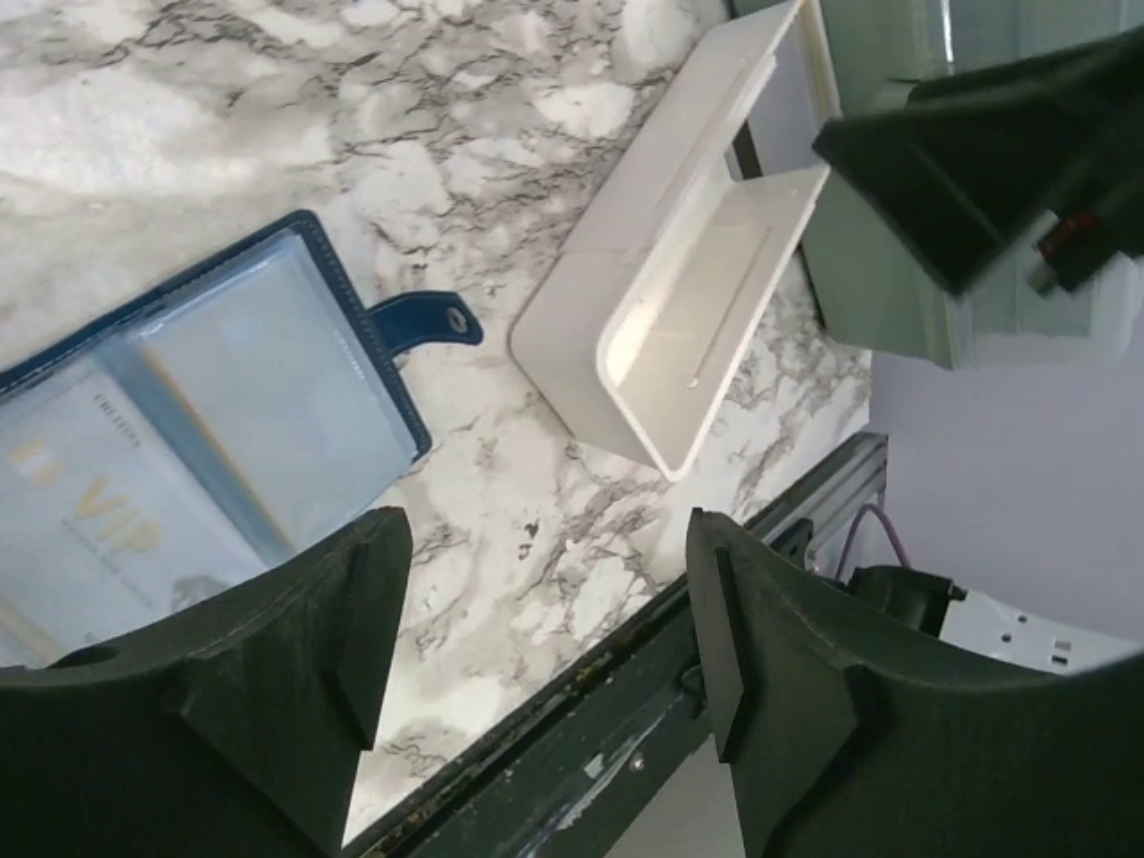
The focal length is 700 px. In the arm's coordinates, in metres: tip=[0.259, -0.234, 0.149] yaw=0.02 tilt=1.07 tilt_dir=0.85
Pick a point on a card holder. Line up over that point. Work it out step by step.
Card holder: pixel (220, 420)
Spot straight below the gripper: (261, 455)
Error right in the picture ≈ -0.012 m
Error up in the picture ≈ 0.012 m
Picture right, in the arm's axes = (cos(yaw), sin(yaw)) = (cos(0.02), sin(0.02)) = (1.000, 0.020)
Picture up, in the arm's axes = (-sin(yaw), cos(yaw)) = (-0.020, 1.000)
Move = error right × picture right + error up × picture up = -0.012 × (1.000, 0.020) + 0.012 × (-0.020, 1.000) = (-0.012, 0.012) m
New position = tip + move = (0.259, -0.234) + (-0.012, 0.012) = (0.247, -0.222) m
Distance to move = √((-0.012)² + 0.012²) = 0.017 m
Already lined up (within 0.02 m)? 0.017 < 0.02, so yes
